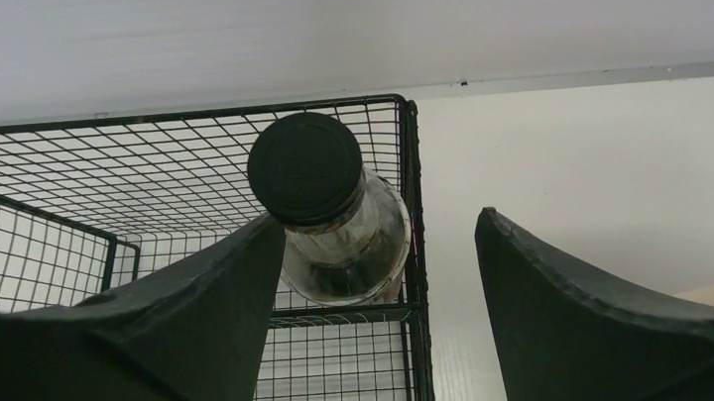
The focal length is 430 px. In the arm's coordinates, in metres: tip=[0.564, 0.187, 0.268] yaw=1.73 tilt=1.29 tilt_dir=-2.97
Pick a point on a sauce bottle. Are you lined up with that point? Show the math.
Sauce bottle: at (304, 167)
Spot straight below the gripper: (385, 236)
Error right in the image ≈ -0.018 m
Error up in the image ≈ 0.005 m
Image right, in the arm's axes = (cos(yaw), sin(yaw)) = (cos(1.73), sin(1.73)) = (-0.159, 0.987)
Image up, in the arm's axes = (-sin(yaw), cos(yaw)) = (-0.987, -0.159)
Move = error right × image right + error up × image up = -0.018 × (-0.159, 0.987) + 0.005 × (-0.987, -0.159) = (-0.002, -0.019) m
Goal = tip + move = (0.564, 0.187) + (-0.002, -0.019) = (0.562, 0.168) m
Distance to move = √((-0.002)² + (-0.019)²) = 0.019 m
Lined up (within 0.02 m)? 0.019 < 0.02, so yes
